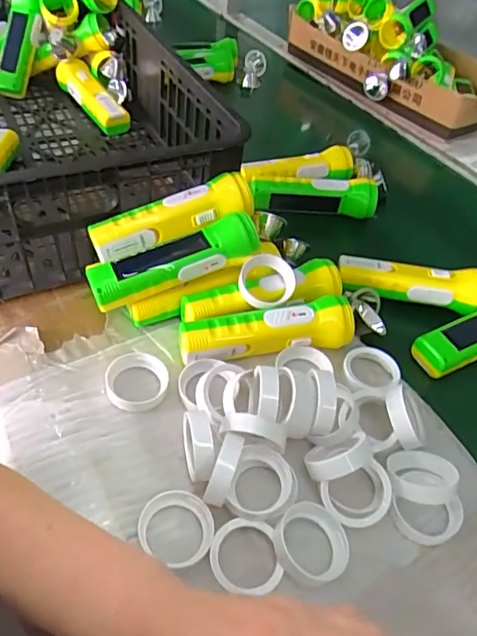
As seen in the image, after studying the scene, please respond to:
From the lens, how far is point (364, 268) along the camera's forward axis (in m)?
0.530

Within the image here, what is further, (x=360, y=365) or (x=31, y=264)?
(x=31, y=264)

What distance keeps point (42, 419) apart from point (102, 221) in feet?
0.621

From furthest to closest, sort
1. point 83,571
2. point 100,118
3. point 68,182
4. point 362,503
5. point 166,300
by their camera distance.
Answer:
point 100,118
point 166,300
point 68,182
point 362,503
point 83,571

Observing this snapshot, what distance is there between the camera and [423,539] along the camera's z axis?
14.59 inches

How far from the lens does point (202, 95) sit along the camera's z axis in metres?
0.545

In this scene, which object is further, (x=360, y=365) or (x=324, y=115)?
(x=324, y=115)

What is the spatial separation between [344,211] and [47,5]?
479 millimetres

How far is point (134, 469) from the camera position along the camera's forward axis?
0.393 m

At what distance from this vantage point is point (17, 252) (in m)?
0.538

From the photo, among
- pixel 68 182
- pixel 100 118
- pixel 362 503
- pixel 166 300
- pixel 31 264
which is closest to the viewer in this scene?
pixel 362 503

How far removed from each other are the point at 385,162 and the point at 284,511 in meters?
0.632

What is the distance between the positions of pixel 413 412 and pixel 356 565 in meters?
0.128

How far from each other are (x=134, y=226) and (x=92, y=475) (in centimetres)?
22.6

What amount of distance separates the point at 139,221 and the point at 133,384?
153 mm

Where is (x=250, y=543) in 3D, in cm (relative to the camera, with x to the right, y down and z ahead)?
(0.8, 16.3, 36.4)

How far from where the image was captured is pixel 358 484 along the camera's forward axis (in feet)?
1.314

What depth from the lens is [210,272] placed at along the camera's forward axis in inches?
19.11

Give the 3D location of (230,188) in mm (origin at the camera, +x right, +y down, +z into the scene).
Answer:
(-8, -124, 482)

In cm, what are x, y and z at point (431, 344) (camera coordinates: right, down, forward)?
(18.3, 2.5, 47.7)

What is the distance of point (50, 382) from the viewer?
1.436ft

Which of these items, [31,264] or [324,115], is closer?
[31,264]

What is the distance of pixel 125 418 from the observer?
1.391ft
